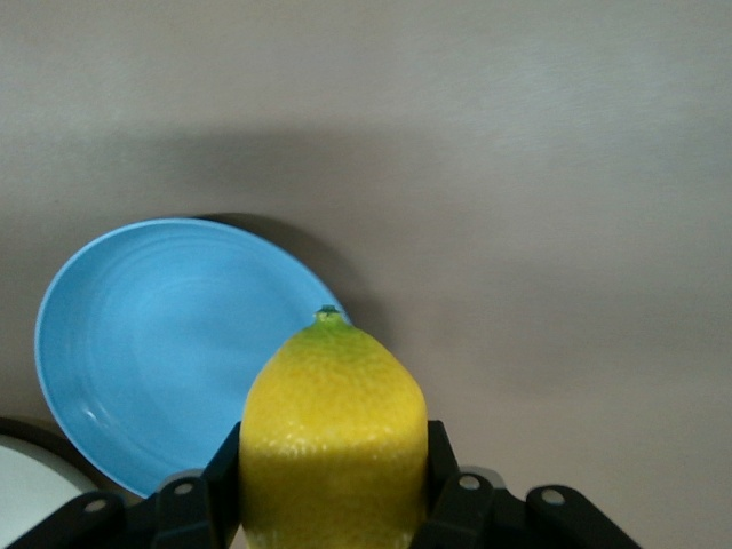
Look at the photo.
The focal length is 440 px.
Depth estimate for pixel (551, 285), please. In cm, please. 25.5 cm
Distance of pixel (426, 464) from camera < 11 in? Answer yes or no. yes
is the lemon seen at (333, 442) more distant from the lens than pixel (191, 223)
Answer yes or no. no
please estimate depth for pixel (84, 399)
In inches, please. 11.1 in
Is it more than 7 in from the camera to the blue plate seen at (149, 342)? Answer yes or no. yes
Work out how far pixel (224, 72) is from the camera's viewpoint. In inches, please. 9.2 in
